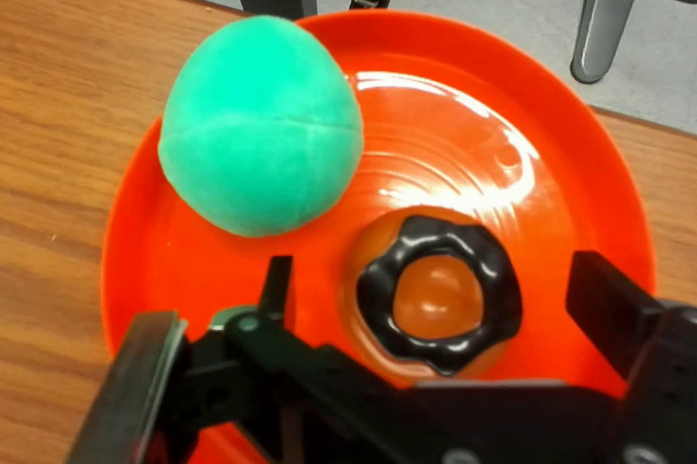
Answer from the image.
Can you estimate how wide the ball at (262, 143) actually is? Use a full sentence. To grasp the ball at (262, 143), the gripper must open about 6.4 centimetres.
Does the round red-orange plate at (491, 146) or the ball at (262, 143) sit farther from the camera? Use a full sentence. Of the round red-orange plate at (491, 146) and the ball at (262, 143), the one farther from the camera is the round red-orange plate.
